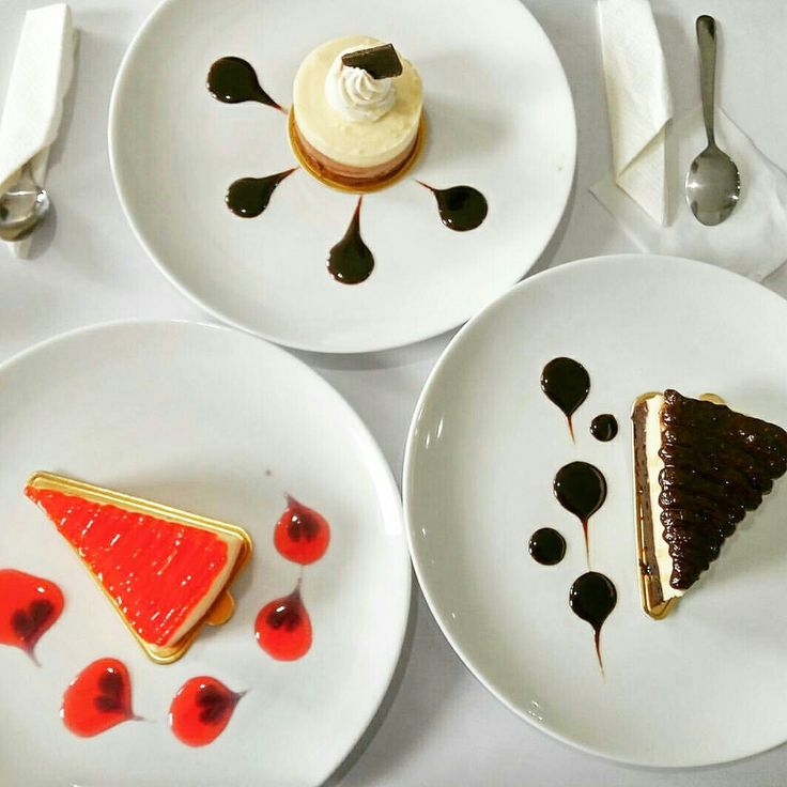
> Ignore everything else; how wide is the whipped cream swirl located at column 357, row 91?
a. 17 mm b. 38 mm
b
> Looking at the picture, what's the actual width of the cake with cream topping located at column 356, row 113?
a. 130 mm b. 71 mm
b
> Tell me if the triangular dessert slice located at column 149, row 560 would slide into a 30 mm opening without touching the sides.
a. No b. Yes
a
